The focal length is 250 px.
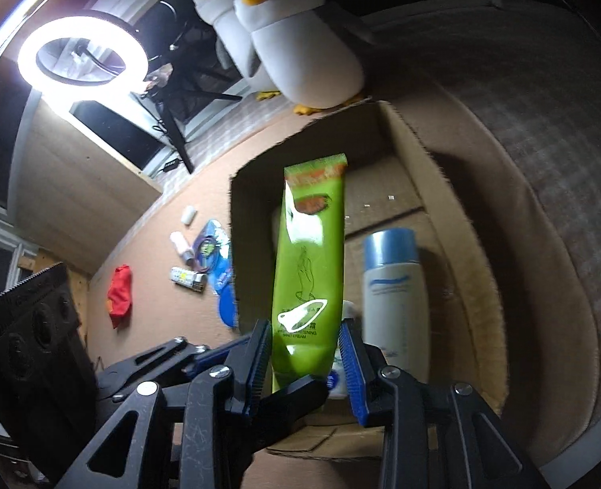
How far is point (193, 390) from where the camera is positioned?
0.06m

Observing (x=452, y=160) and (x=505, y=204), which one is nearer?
(x=505, y=204)

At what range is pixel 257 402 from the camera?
0.234 feet

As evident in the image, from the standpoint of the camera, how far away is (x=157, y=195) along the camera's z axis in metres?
0.50

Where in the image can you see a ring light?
(82, 60)

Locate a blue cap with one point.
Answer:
(391, 247)

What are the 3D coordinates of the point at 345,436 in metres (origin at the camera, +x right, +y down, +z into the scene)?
(0.034, 0.145, 0.143)

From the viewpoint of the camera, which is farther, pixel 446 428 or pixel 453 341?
pixel 453 341

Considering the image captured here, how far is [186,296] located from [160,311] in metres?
0.08

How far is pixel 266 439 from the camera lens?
7.1cm

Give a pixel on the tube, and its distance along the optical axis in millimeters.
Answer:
[308,265], 131 millimeters

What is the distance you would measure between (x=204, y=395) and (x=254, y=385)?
18 mm

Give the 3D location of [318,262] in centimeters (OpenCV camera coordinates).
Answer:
(0.9, 1.0, 13.0)

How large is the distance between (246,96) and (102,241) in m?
0.59

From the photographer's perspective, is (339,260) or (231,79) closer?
(339,260)

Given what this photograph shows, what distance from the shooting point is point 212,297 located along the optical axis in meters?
0.30

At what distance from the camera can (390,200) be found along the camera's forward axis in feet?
0.70

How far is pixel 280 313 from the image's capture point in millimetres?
129

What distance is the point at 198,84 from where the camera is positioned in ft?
1.48

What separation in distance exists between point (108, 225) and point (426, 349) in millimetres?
750
